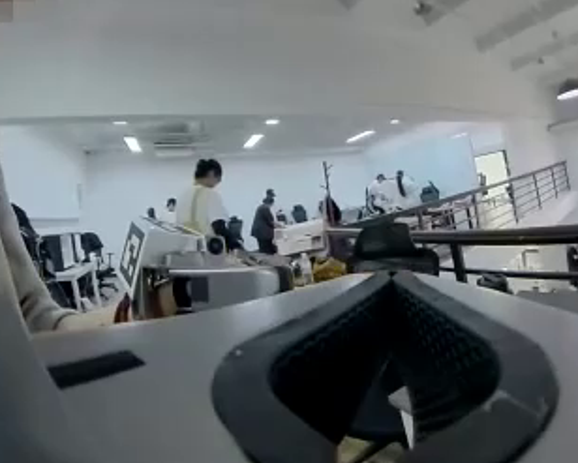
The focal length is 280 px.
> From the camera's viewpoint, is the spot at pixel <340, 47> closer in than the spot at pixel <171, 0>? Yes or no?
No
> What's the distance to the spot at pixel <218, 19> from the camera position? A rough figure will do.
I'd estimate 2.3 meters.
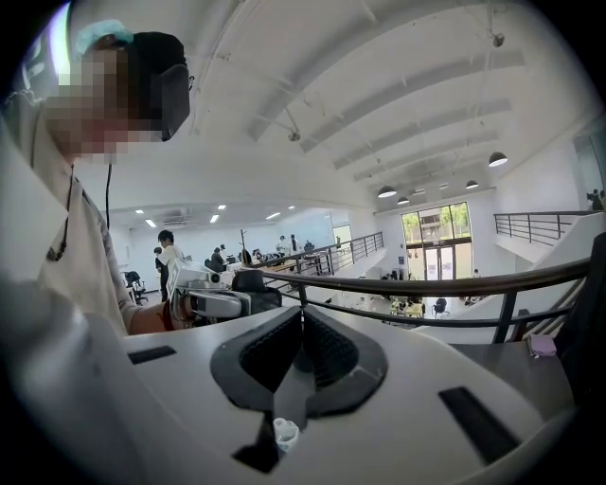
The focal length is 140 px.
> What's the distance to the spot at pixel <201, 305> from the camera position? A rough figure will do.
I'd estimate 0.2 meters.
